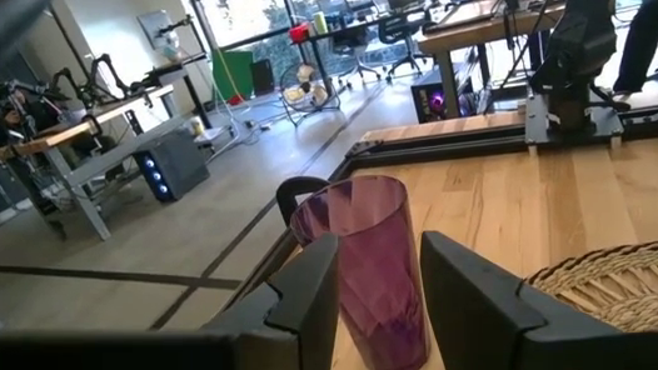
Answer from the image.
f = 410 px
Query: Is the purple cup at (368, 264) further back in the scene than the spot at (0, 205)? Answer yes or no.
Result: no
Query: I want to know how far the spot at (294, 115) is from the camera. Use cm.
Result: 457.8 centimeters
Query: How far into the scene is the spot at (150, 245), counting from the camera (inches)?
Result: 107.9 inches
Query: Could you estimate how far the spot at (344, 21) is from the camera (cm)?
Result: 435.8 centimeters
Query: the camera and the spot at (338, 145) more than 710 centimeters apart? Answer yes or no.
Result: no
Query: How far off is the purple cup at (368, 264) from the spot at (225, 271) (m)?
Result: 1.990 meters
